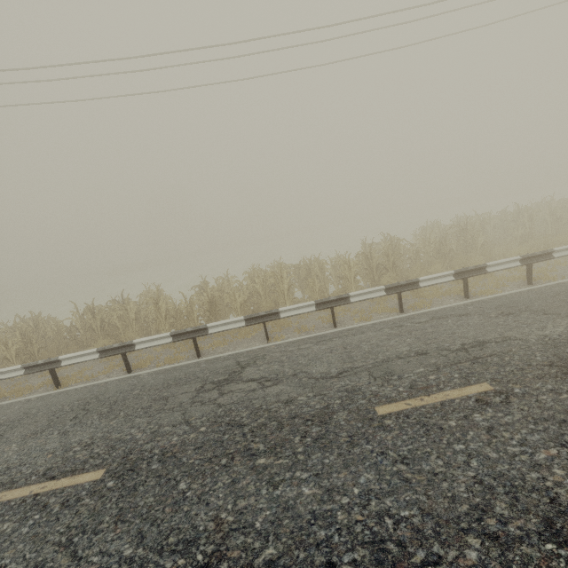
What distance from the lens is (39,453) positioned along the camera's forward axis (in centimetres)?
491

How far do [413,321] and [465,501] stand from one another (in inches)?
190

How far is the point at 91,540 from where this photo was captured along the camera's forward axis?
3.18 metres

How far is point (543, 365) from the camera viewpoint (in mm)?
4488

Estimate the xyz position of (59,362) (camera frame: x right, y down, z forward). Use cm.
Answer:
(-607, 213, 769)

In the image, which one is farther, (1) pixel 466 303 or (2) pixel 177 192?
(2) pixel 177 192

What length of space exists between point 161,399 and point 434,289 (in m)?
8.52

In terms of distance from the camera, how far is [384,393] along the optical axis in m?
4.60

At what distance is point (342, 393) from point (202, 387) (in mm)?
2993

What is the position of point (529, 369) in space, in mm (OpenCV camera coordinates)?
(3848, 1343, 4453)

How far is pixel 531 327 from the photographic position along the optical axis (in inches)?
225

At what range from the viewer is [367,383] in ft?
16.2

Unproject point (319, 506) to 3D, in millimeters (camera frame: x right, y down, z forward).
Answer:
(375, 2377, 3037)

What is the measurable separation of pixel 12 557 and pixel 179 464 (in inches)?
72.2

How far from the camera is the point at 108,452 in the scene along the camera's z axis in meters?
4.56

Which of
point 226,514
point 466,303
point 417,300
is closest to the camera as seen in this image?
point 226,514

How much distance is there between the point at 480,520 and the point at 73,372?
10839 mm

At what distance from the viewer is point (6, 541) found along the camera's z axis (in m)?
3.37

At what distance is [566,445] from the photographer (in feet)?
10.3

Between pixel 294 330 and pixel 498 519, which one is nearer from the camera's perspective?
pixel 498 519

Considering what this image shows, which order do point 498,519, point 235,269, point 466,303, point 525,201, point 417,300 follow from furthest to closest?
point 525,201 → point 235,269 → point 417,300 → point 466,303 → point 498,519

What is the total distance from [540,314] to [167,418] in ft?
26.1

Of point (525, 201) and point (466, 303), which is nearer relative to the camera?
point (466, 303)
